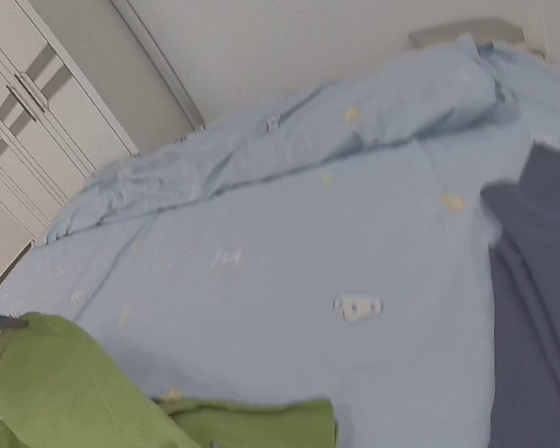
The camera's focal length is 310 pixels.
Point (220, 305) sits 0.402 metres from the camera.
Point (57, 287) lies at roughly 0.660 metres from the camera.
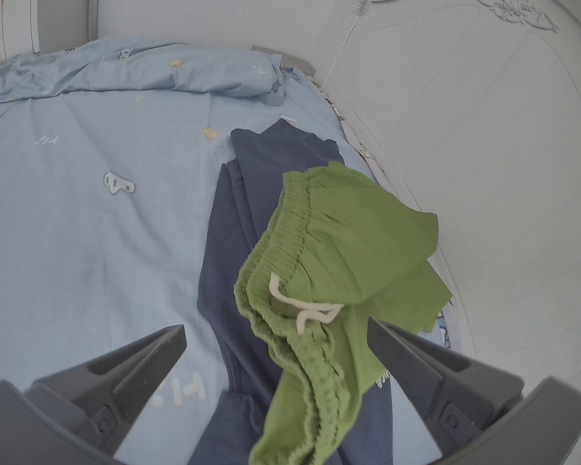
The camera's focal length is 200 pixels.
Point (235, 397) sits 0.143 metres from the camera.
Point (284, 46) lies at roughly 1.013 metres from the camera.
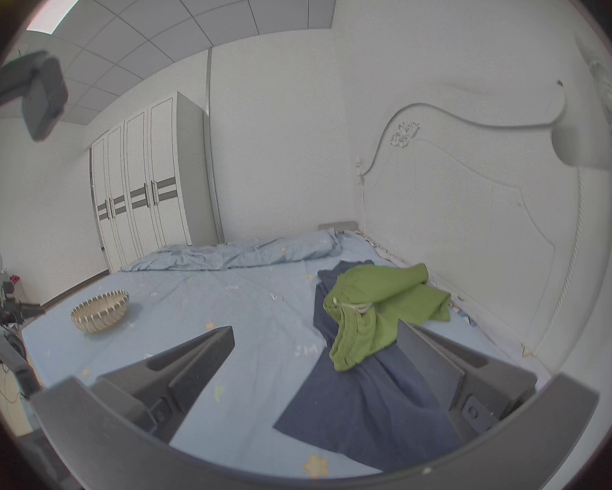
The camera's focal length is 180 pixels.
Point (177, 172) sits 1.289 metres from the camera.
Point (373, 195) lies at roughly 1.027 metres from the camera.
